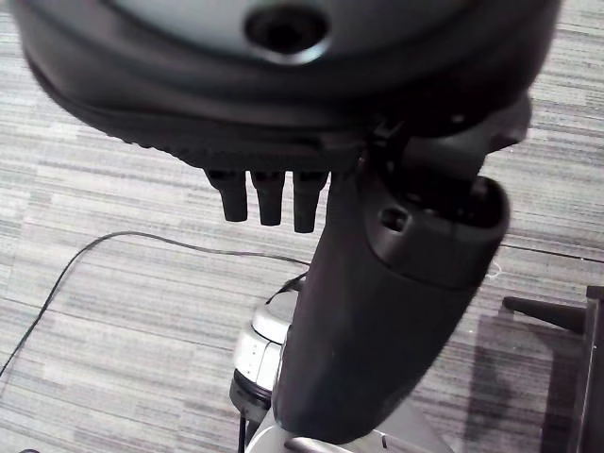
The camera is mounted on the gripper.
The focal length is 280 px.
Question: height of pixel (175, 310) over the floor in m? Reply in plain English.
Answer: It's 0.527 meters up.

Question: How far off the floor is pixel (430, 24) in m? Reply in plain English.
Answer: Its height is 0.570 meters.

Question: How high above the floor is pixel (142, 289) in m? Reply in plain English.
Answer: It's 0.531 meters up.

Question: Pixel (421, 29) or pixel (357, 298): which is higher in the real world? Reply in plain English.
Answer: Pixel (421, 29) is higher.

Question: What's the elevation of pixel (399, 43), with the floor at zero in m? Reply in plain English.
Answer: Its height is 0.567 meters.

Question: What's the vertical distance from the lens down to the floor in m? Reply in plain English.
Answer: It's 0.605 meters up.

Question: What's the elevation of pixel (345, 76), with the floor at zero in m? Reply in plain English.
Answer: It's 0.563 meters up.

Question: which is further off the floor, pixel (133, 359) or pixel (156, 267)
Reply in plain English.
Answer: Pixel (156, 267) is higher.

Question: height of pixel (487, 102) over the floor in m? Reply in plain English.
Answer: It's 0.562 meters up.

